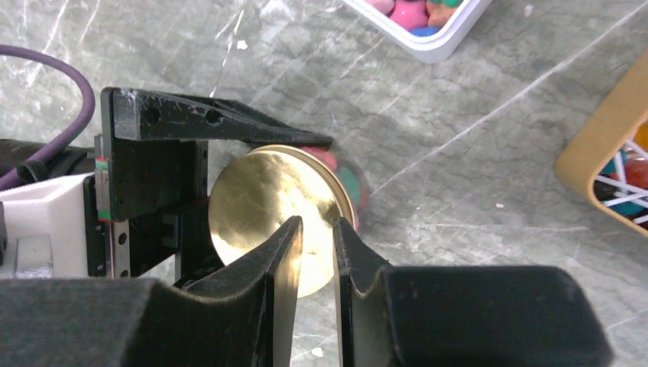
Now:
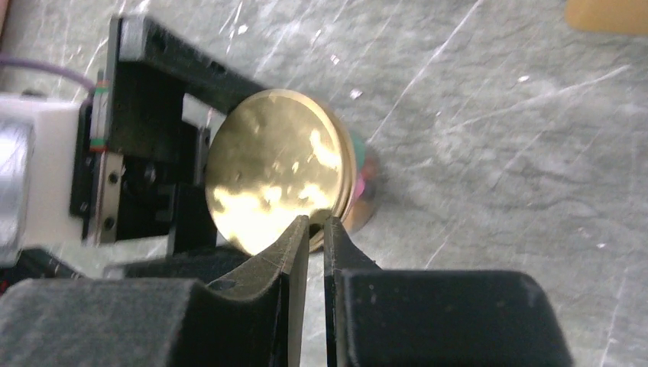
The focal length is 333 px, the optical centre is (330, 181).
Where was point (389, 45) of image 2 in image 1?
[390, 126]
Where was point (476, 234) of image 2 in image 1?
hidden
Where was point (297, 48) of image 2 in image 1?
[298, 92]
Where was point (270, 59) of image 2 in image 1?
[268, 92]
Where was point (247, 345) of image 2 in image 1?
on the gripper
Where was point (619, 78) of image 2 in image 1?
[575, 235]
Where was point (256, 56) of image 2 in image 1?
[253, 82]
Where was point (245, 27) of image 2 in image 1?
[245, 44]
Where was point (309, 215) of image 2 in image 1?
hidden
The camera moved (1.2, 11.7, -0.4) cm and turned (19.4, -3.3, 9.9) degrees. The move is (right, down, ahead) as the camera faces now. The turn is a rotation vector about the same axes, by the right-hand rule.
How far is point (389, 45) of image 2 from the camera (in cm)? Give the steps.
Match in image 1: (390, 126)
Lens distortion: small
Without the rotation = (390, 126) rotated by (-19.4, 3.3, -9.9) degrees = (409, 228)
Parallax in y = 228 - 45 = 183 px
Pixels from centre = 228 - 181 = 47 px
Depth = (focal length * move down - pixels from centre * move ahead) / parallax = (333 * 11.7 - 47 * (-0.4)) / 183 = (3896.1 - (-18.8)) / 183 = 3914.9 / 183 = 21.4 cm
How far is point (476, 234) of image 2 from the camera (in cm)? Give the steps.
Match in image 1: hidden, so can't triangulate
Depth by eye: about 18.9 cm
